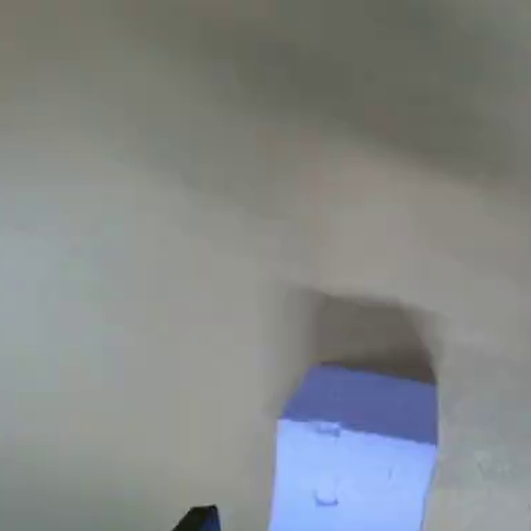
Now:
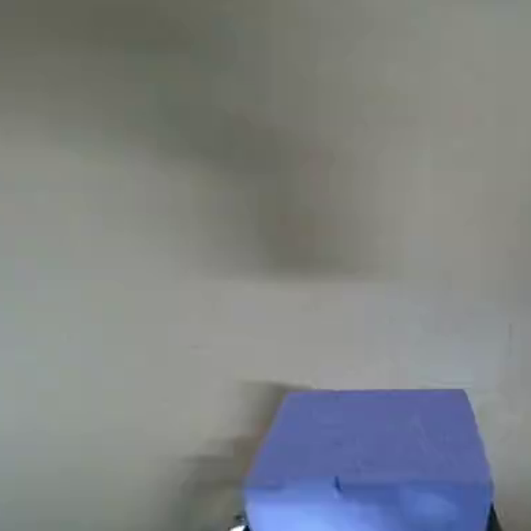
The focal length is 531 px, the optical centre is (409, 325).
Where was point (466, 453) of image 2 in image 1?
moved
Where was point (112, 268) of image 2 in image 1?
[161, 318]
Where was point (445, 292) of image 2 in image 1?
[525, 446]
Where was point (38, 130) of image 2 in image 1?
[124, 154]
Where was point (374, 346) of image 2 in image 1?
hidden
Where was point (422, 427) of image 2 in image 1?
moved
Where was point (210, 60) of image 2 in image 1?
[330, 121]
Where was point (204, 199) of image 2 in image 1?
[279, 272]
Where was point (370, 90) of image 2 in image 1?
[505, 198]
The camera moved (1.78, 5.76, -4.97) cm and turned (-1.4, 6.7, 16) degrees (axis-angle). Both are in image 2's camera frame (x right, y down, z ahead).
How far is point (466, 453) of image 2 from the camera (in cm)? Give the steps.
In image 1: it moved, so can't triangulate
Estimated depth ≈ 13.2 cm
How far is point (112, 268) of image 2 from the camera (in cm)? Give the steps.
In image 1: (161, 318)
Lens distortion: small
With the camera's turn undone = (161, 318) rotated by (1.4, -6.7, -16) degrees = (88, 386)
Disparity in y = 386 - 268 = 118 px
Pixels from centre = 386 - 325 = 61 px
Depth = (focal length × move down - pixels from centre × move ahead) / disparity = (531 × 5.76 - 61 × (-4.97)) / 118 = (3058.56 - (-303.17)) / 118 = 3361.73 / 118 = 28.5 cm
